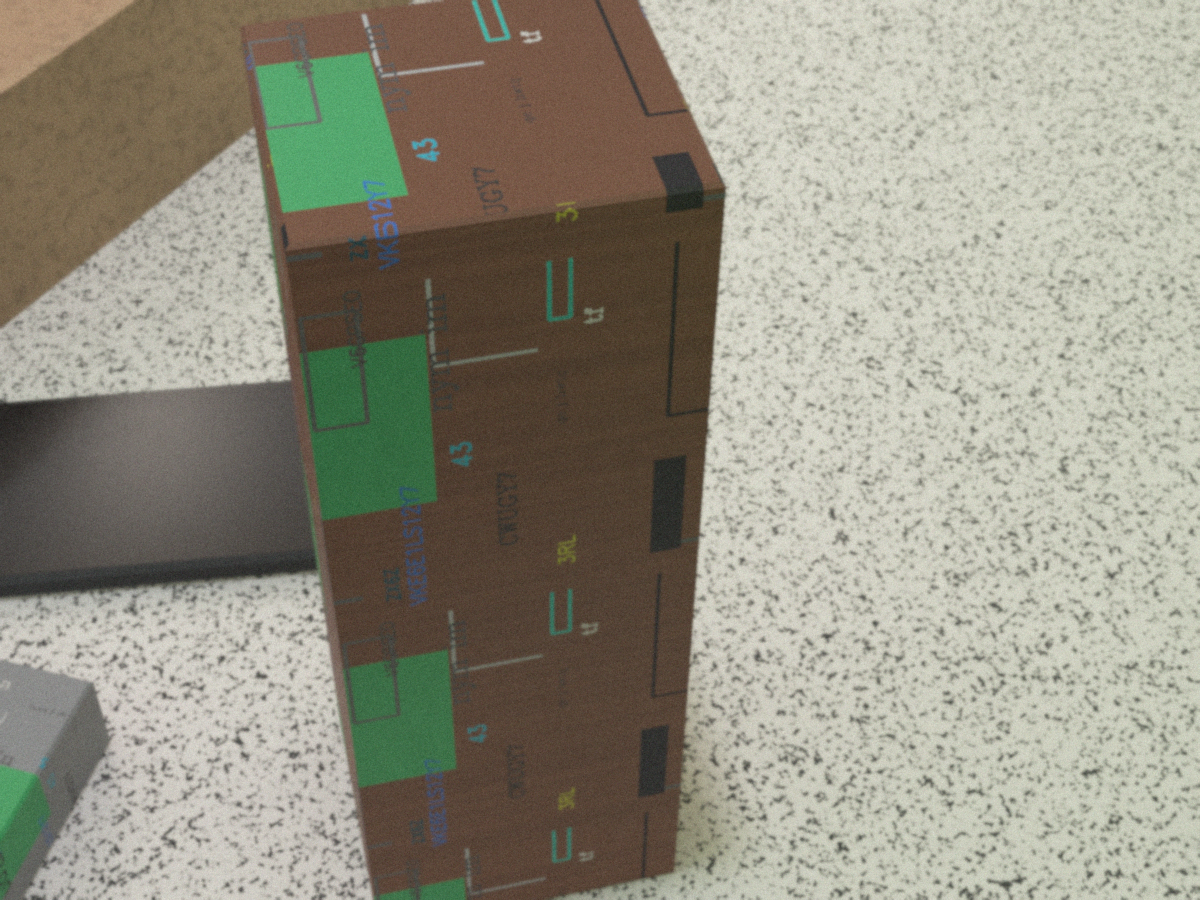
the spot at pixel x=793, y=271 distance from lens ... 618 millimetres
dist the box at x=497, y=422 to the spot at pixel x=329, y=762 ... 176 millimetres
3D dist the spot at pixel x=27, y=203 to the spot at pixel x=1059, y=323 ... 322 millimetres
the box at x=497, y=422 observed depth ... 337 millimetres
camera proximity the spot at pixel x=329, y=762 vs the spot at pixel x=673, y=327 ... the spot at pixel x=673, y=327
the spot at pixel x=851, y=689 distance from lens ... 502 millimetres
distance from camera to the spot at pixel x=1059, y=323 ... 602 millimetres
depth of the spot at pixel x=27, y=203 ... 582 millimetres
